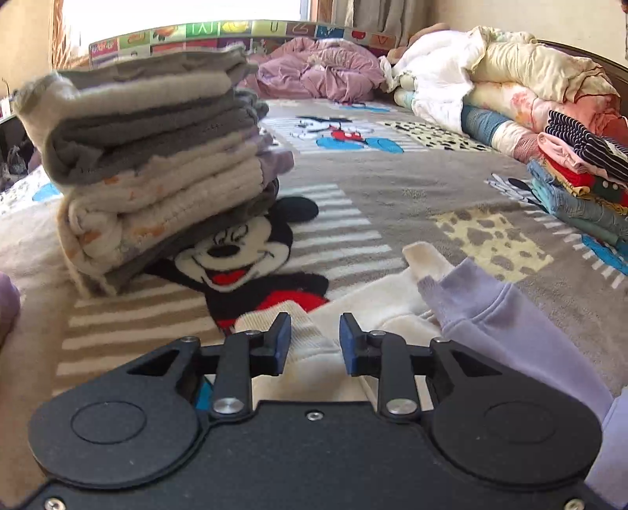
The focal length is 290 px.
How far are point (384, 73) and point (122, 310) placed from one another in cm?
138.8

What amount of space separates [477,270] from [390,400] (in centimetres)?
18.6

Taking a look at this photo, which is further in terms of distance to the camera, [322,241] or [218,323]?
[322,241]

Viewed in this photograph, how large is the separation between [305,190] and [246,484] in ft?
1.130

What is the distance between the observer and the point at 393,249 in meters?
0.273

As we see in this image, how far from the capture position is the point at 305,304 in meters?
0.210

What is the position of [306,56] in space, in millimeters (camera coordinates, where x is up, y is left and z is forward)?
(942, 42, 1176)

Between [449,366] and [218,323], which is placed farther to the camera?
[218,323]

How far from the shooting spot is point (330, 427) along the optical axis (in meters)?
0.054

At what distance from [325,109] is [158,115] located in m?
0.819

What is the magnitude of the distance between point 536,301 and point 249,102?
36.9 centimetres

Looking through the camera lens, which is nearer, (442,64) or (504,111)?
(504,111)

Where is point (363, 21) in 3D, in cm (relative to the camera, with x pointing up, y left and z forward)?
(130.8, -27.3, 125.8)

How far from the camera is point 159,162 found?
20.1 cm

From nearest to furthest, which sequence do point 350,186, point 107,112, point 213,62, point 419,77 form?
1. point 107,112
2. point 213,62
3. point 350,186
4. point 419,77

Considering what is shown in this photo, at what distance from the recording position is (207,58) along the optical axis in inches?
8.48

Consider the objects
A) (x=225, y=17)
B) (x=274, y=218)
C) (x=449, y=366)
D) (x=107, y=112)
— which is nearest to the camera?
(x=449, y=366)

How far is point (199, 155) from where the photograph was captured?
0.772ft

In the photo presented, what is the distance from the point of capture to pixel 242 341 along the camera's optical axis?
0.091 m

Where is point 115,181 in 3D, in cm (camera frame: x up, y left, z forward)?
(5.4, 15.2, 17.9)

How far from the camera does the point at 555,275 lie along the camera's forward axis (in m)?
0.255

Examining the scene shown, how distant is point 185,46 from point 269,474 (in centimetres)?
159.1

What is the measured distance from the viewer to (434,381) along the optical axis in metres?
0.079
